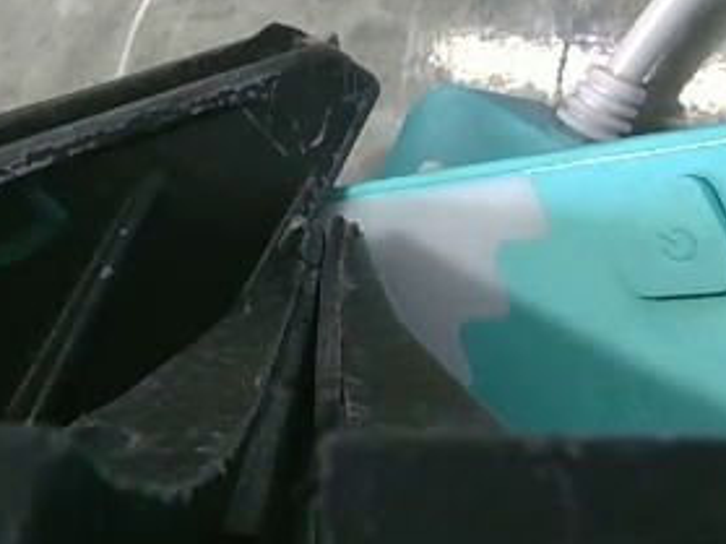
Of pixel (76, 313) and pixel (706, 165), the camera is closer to pixel (706, 165).
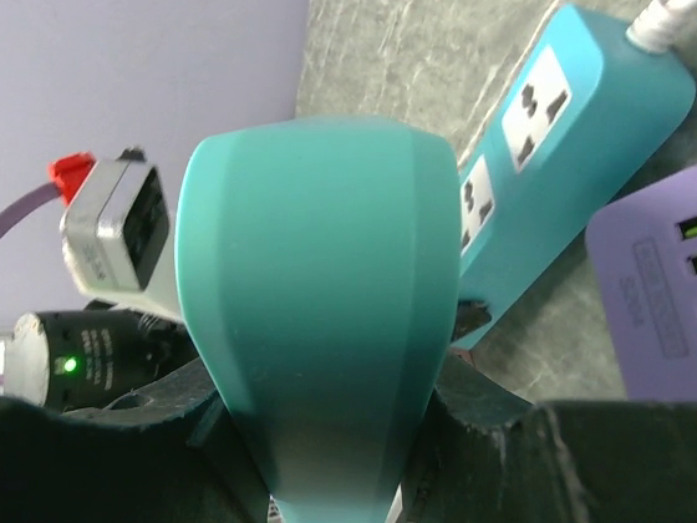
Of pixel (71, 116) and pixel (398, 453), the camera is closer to pixel (398, 453).
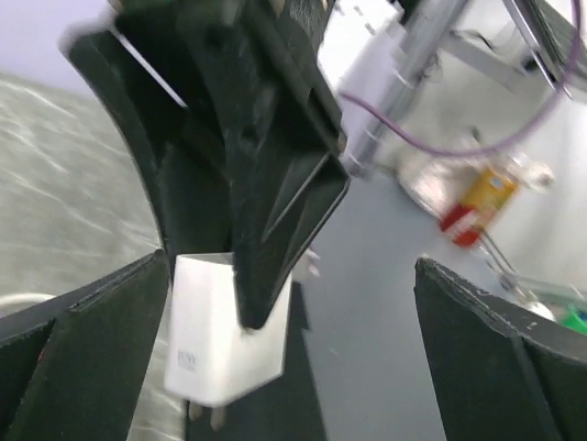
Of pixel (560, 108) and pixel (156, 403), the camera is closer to pixel (156, 403).
